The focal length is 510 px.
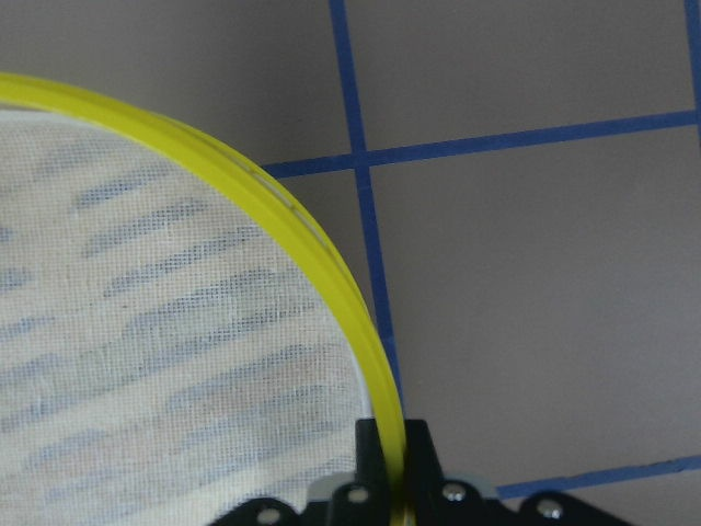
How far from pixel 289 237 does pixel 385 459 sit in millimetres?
65

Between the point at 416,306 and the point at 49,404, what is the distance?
219mm

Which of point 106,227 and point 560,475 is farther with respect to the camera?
point 560,475

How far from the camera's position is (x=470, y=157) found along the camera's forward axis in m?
0.336

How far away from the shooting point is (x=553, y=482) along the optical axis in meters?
0.347

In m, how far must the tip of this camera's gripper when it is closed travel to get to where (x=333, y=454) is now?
0.027

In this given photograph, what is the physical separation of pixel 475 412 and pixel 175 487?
21.8 cm

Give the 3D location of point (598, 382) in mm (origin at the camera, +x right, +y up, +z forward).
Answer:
(165, -84, 345)

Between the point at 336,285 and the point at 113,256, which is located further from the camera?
the point at 113,256

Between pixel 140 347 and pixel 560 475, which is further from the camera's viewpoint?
pixel 560 475

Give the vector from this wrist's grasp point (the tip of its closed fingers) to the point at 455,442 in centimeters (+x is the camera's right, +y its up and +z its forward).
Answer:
(5.6, -6.4, 18.4)

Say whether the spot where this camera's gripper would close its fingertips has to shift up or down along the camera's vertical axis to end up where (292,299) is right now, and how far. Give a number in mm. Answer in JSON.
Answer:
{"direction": "up", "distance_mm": 47}

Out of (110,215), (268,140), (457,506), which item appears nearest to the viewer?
(457,506)

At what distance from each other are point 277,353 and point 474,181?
210mm

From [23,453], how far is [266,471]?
0.087 metres

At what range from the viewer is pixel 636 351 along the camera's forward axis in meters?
0.345

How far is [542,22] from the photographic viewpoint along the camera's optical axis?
33.4 centimetres

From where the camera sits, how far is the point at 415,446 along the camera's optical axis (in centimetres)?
13.9

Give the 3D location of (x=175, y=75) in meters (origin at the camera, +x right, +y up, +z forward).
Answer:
(-0.118, 0.120, 0.329)

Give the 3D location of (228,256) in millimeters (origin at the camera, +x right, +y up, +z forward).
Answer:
(-43, 1, 169)

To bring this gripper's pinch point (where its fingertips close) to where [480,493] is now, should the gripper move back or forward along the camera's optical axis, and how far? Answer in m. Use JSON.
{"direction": "back", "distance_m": 0.046}

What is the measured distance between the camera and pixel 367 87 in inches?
13.11

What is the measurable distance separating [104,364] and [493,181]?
25.5 centimetres

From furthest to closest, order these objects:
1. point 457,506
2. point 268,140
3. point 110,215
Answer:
point 268,140 → point 110,215 → point 457,506

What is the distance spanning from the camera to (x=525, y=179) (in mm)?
338

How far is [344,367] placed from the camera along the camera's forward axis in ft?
0.569

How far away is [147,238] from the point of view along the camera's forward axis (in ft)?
0.557
